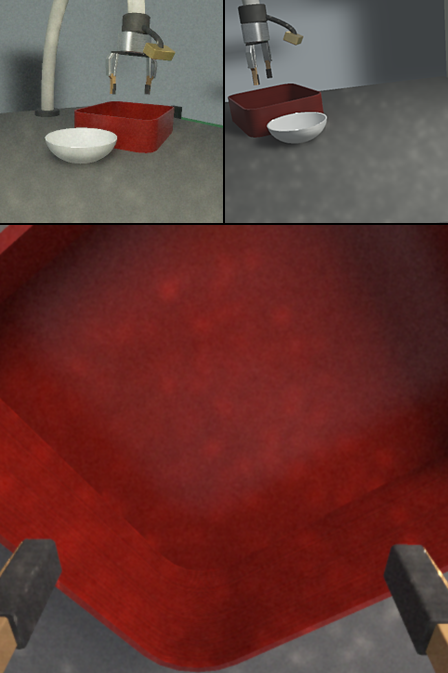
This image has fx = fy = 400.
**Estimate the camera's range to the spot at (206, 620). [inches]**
9.7

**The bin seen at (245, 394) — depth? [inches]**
8.5

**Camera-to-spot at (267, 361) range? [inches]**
8.2

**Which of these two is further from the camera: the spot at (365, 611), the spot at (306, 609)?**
spot at (365, 611)

